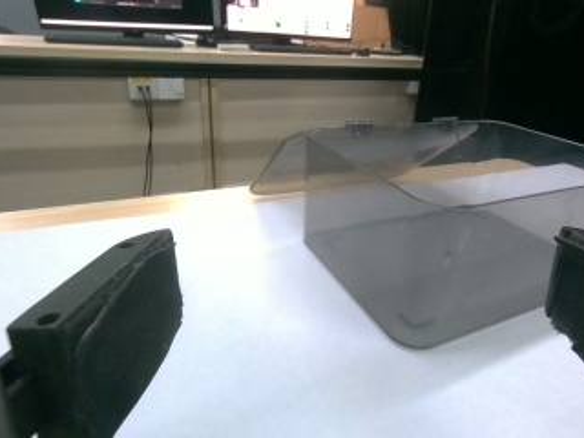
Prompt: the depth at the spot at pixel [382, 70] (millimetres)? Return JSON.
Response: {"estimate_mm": 1252}

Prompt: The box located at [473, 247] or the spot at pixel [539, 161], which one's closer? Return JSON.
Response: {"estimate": "box located at [473, 247]"}

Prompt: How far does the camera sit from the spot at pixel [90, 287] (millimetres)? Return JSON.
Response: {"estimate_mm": 67}

